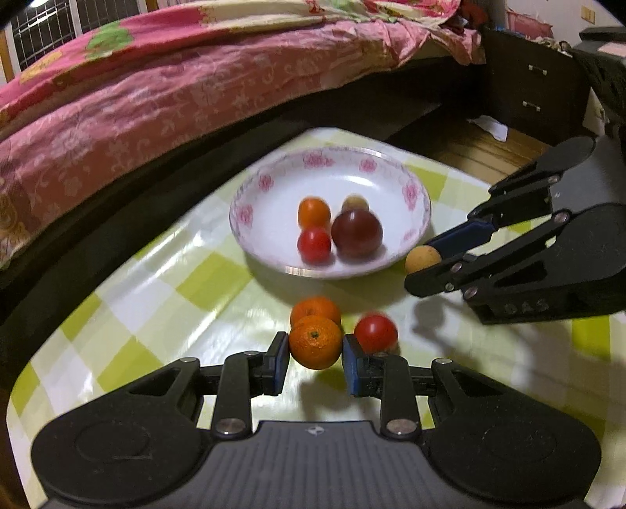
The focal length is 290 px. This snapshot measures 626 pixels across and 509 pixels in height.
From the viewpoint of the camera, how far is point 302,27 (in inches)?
13.69

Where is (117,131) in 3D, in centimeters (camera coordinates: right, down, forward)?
(-19.4, -13.8, 21.5)

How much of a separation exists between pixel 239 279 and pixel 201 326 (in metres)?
0.053

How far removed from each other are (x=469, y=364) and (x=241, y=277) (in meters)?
0.198

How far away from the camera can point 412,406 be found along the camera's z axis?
0.069m

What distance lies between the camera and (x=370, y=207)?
0.930ft

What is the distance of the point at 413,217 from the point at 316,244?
9.5 cm

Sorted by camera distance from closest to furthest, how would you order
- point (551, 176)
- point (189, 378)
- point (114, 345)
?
point (189, 378), point (551, 176), point (114, 345)

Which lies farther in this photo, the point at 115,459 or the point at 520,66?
the point at 520,66

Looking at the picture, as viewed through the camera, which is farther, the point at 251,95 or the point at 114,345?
the point at 251,95

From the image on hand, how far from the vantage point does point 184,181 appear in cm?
29.1

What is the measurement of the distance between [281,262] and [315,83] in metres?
0.313

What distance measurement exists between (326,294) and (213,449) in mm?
187

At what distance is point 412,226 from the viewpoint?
24.5 centimetres

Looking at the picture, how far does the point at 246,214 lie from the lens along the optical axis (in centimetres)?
26.8

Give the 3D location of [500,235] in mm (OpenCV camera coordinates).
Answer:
(192, -36, 254)

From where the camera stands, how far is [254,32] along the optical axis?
0.299 meters

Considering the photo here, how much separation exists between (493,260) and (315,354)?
101 mm

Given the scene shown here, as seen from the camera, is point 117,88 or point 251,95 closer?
point 117,88

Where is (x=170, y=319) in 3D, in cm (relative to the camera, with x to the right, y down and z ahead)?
(-12.2, 4.1, 22.3)

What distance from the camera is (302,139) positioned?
1.253 ft

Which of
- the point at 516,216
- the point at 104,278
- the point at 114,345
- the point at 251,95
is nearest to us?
the point at 516,216

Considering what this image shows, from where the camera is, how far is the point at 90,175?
21.2cm
